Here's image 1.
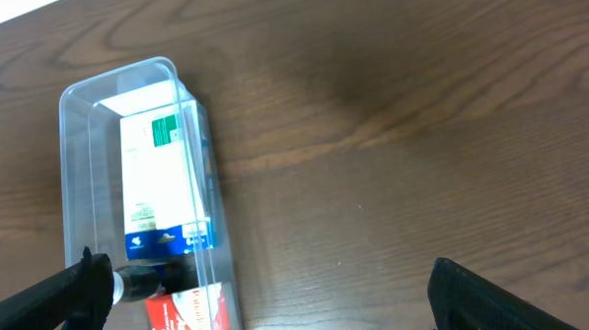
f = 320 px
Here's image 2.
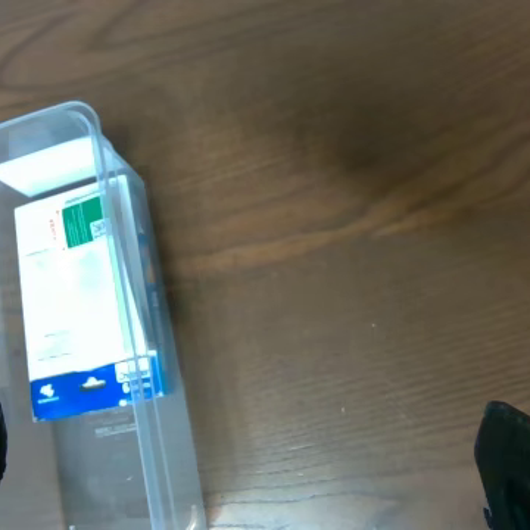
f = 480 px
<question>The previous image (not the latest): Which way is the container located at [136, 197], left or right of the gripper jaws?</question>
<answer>left</answer>
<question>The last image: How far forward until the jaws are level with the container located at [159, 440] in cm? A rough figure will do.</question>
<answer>16</answer>
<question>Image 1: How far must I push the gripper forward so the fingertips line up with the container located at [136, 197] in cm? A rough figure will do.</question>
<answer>24</answer>
